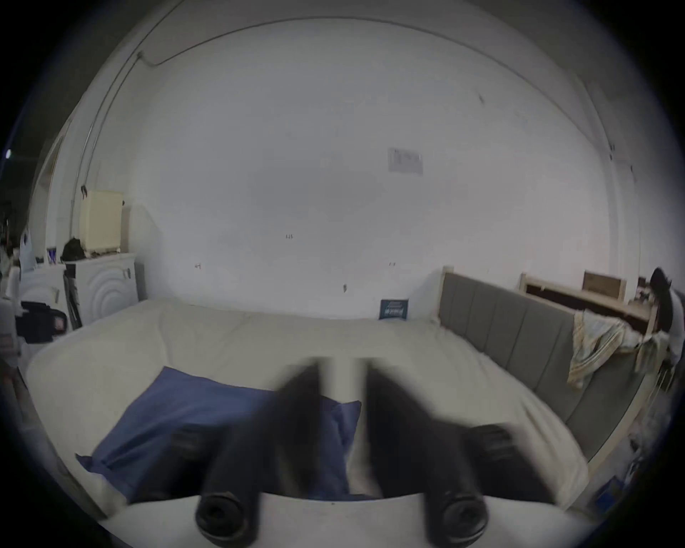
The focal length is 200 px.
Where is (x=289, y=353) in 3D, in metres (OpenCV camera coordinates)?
(-0.203, 0.304, 0.730)

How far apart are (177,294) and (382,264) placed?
144.7cm

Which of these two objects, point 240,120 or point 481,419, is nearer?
point 481,419

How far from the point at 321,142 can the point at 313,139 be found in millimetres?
55

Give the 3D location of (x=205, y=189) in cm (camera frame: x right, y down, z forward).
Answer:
(-89.8, -55.4, 106.3)

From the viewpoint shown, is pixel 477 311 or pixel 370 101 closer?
pixel 477 311

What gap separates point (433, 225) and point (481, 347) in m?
0.77

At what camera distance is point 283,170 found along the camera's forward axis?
1072mm

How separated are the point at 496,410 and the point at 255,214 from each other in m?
1.40

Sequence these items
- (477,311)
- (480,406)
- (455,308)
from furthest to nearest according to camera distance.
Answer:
(455,308), (477,311), (480,406)

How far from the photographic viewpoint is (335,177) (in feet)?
3.58

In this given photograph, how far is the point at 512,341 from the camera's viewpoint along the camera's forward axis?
508mm

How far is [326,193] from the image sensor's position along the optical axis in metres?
1.10

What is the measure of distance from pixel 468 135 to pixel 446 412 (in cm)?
164.9

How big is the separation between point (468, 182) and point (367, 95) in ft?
2.95

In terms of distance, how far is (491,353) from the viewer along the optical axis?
23.73 inches

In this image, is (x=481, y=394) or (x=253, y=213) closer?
(x=481, y=394)

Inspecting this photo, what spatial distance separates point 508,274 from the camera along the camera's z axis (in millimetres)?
1218

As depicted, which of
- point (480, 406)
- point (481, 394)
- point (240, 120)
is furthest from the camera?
point (240, 120)

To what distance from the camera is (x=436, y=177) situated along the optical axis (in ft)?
3.63

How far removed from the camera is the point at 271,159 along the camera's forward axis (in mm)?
1057

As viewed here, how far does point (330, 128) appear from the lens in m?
1.04

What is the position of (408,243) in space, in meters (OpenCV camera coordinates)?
(0.395, -0.186, 1.162)
